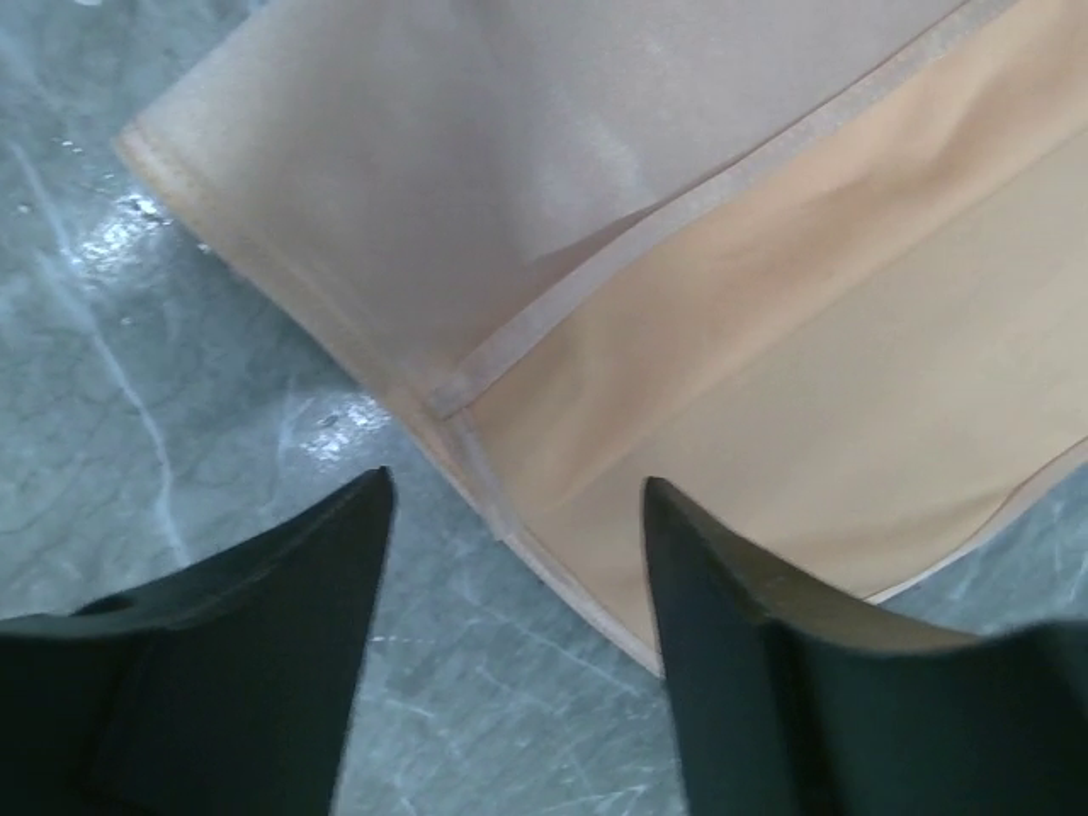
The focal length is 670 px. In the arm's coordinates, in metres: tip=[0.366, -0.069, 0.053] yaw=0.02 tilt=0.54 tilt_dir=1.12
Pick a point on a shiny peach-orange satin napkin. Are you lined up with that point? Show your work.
Shiny peach-orange satin napkin: pixel (753, 254)
Spot straight below the gripper: (482, 416)
Gap right in the picture ≈ 0.079 m
Gap up in the picture ≈ 0.042 m
Picture right, in the arm's axes = (cos(yaw), sin(yaw)) = (cos(0.02), sin(0.02)) = (1.000, 0.020)
Picture up, in the arm's axes = (-sin(yaw), cos(yaw)) = (-0.020, 1.000)
Move = gap right × picture right + gap up × picture up = 0.079 × (1.000, 0.020) + 0.042 × (-0.020, 1.000) = (0.078, 0.044) m
Goal = tip + move = (0.366, -0.069) + (0.078, 0.044) = (0.444, -0.025) m
Distance to move = √(0.078² + 0.044²) = 0.090 m
Lined up (within 0.02 m)? 0.090 ≥ 0.02, so no
